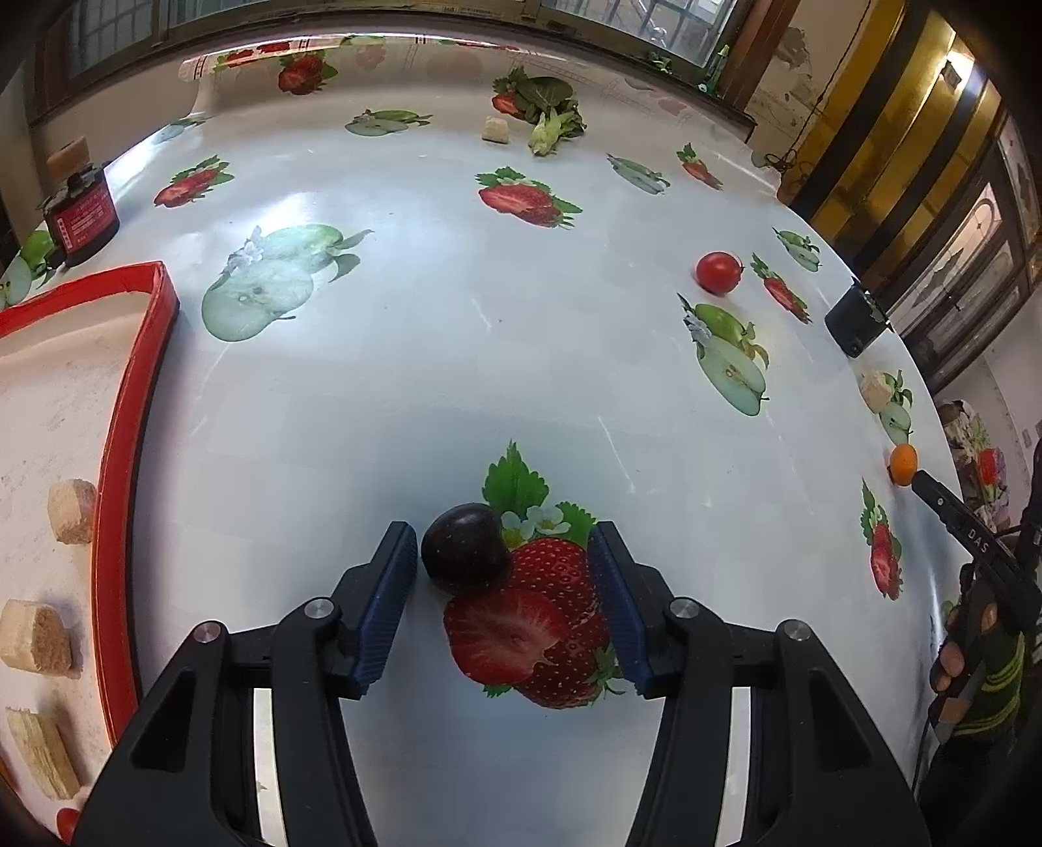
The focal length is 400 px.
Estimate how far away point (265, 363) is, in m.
0.144
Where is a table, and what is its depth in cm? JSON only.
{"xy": [404, 404], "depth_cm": 15.0}
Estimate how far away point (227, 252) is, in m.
0.171
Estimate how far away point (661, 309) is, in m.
0.222
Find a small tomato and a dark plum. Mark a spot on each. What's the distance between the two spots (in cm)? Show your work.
Small tomato: pixel (718, 272), depth: about 23.7 cm
Dark plum: pixel (464, 546), depth: about 10.9 cm
Offset across the image: about 21.6 cm
Depth offset = 23.7 - 10.9 = 12.8 cm
Distance = sqrt(offset across the image^2 + depth offset^2) = sqrt(21.6^2 + 12.8^2) = 25.1 cm
